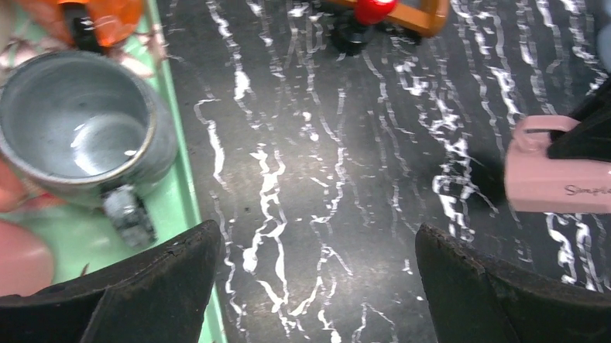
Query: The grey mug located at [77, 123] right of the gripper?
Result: No.
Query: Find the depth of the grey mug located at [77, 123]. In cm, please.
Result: It's 25.7 cm away.
